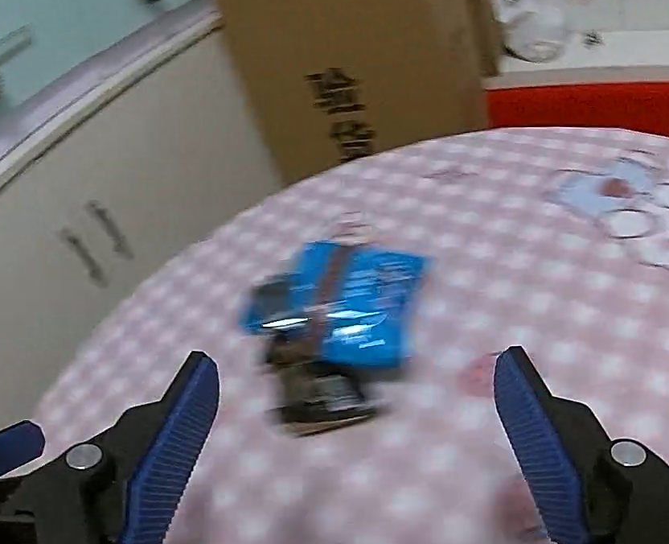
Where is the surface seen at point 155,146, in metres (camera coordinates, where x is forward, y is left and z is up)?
(0.864, 0.336, 0.228)

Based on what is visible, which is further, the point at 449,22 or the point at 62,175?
the point at 449,22

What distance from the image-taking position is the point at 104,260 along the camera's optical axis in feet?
2.602

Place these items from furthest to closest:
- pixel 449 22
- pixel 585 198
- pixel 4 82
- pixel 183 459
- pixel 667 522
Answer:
pixel 449 22 → pixel 4 82 → pixel 585 198 → pixel 183 459 → pixel 667 522

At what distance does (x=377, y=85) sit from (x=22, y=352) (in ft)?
2.609

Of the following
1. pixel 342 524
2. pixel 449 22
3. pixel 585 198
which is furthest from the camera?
pixel 449 22

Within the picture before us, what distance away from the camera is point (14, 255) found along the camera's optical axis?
2.106 ft

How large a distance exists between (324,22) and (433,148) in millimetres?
611

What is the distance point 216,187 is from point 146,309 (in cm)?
71.3

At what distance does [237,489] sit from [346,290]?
108 mm

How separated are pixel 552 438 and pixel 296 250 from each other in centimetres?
26.6

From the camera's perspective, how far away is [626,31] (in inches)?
45.45

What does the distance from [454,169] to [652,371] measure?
20.8cm

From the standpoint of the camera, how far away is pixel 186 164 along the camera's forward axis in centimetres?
93.7

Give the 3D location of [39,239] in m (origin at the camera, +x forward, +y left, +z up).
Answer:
(0.681, 0.464, 0.042)

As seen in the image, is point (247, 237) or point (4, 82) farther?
point (4, 82)

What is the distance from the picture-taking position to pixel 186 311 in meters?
0.324

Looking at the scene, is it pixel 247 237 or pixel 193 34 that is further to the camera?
pixel 193 34

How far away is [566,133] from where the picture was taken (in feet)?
1.087

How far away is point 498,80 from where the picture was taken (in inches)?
45.39

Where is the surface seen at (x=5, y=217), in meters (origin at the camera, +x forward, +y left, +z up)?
(0.623, 0.496, 0.070)

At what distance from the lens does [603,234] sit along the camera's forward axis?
25.0cm

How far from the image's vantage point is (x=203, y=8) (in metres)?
1.024
